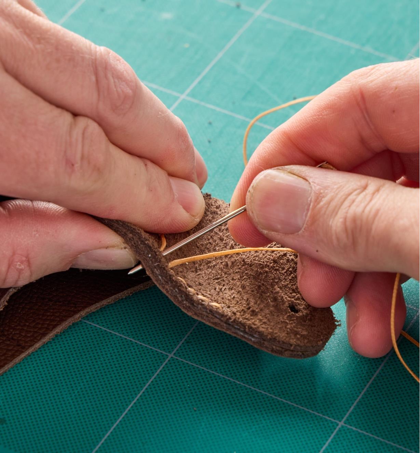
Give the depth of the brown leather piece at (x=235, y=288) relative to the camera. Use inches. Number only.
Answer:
8.3
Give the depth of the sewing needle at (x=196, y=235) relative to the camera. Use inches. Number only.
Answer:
8.4
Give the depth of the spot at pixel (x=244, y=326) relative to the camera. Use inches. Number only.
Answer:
7.9
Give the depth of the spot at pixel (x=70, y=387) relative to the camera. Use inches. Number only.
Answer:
8.1
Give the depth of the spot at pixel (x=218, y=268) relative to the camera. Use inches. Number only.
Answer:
8.4
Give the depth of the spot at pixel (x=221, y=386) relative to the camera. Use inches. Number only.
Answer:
8.1
